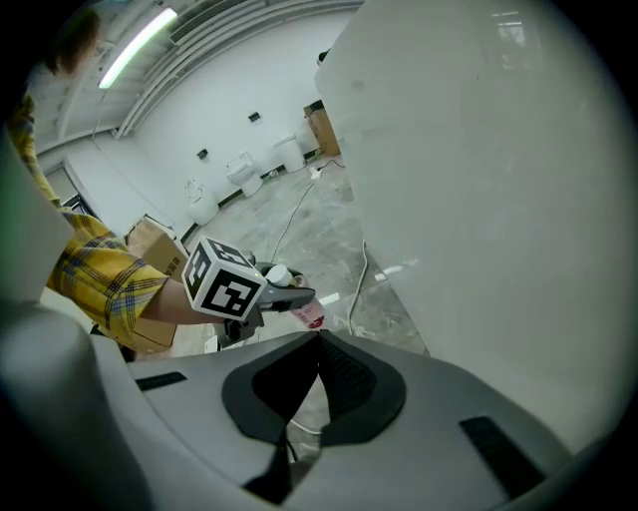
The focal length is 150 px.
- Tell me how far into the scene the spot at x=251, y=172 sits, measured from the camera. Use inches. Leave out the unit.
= 78.8
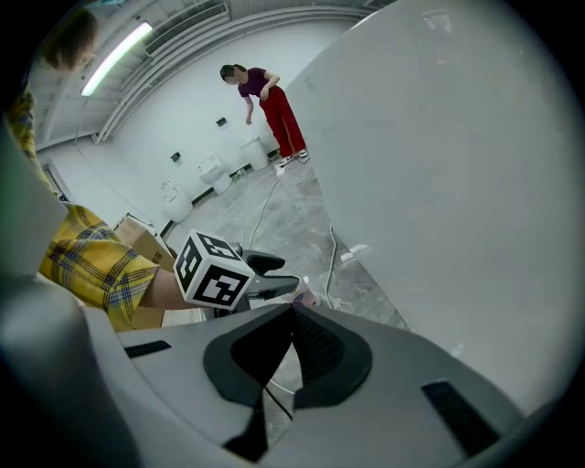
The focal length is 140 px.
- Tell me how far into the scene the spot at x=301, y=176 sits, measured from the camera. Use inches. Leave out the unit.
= 47.6
